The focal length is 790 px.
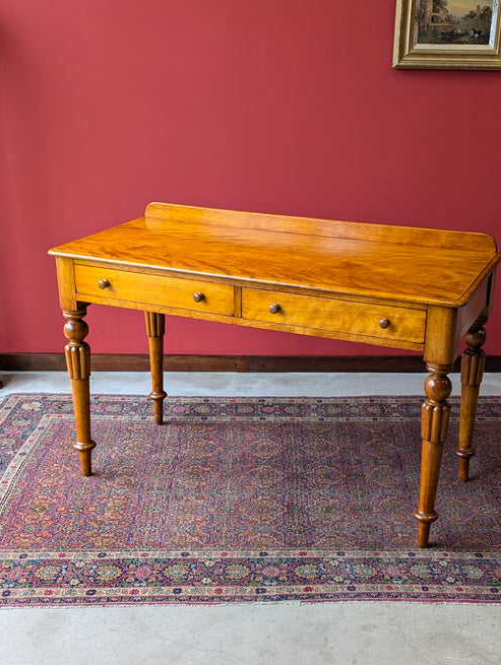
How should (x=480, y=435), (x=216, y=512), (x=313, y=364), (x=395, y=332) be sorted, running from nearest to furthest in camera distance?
(x=395, y=332) < (x=216, y=512) < (x=480, y=435) < (x=313, y=364)

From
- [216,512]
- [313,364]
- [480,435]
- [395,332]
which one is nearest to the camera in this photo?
[395,332]

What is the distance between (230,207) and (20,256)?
1.09m

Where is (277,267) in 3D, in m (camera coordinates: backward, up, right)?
(-2.62, 0.22, 0.09)

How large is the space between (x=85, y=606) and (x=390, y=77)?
106 inches

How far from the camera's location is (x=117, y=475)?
309cm

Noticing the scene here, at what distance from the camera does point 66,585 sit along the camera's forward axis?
2.45 metres

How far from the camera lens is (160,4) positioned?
3662 millimetres

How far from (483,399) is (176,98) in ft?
6.73

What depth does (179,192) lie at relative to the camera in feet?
12.8

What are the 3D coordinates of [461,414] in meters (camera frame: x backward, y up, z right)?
(-2.98, -0.31, 0.80)

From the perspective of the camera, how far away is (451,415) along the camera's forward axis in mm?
3583

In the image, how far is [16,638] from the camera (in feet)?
7.32

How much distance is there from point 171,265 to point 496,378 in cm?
212

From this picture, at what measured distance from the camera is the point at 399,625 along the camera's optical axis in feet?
7.42

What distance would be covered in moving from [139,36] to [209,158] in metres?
0.64

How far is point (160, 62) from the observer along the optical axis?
3.74m

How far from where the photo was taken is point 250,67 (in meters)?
3.73

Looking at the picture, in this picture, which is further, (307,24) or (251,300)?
(307,24)

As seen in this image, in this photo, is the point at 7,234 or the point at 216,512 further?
the point at 7,234

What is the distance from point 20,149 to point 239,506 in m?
2.11

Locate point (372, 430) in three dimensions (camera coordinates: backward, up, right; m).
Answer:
(-3.45, -0.43, 0.54)

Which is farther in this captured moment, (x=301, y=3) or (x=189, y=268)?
(x=301, y=3)
